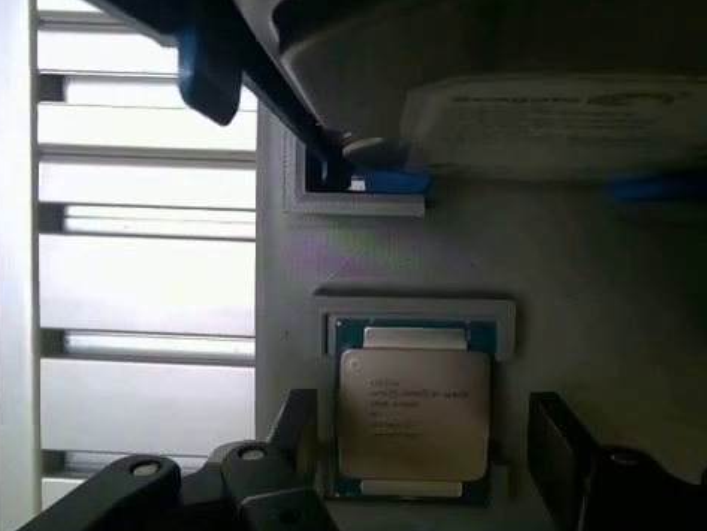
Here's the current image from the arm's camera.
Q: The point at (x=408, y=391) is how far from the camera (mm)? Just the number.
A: 165
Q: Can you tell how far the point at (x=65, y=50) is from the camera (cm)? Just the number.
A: 18.0
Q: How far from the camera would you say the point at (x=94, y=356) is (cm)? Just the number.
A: 19.2
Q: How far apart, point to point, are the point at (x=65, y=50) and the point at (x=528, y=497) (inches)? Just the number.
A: 7.8
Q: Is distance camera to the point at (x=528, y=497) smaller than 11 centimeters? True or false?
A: False.
